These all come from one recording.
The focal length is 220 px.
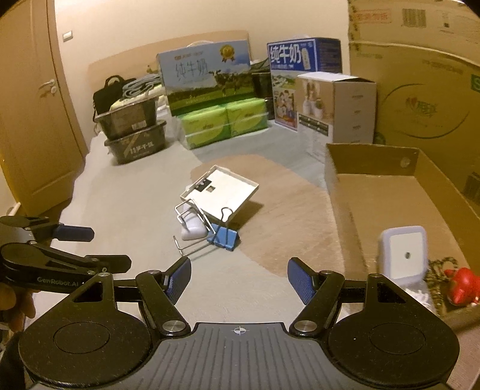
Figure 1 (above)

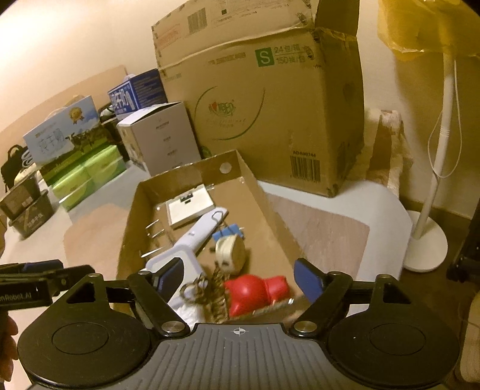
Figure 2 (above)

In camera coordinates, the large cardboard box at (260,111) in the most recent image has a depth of 356mm.
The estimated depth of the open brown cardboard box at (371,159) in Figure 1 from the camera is 372mm.
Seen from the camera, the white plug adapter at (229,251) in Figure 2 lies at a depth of 259mm.
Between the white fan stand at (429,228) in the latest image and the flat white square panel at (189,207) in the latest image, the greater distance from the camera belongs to the white fan stand.
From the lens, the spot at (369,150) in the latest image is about 467mm away.
